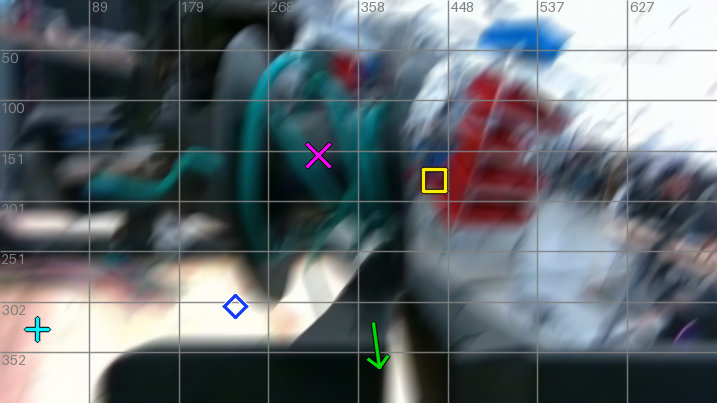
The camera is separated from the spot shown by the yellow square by 3.5 m.
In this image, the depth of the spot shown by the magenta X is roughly 0.1 m.
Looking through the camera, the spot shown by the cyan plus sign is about 0.4 m away.
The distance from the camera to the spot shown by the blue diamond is 0.5 m.
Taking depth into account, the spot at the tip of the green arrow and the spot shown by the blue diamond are 0.6 m apart.
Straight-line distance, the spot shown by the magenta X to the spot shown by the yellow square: 3.5 m.
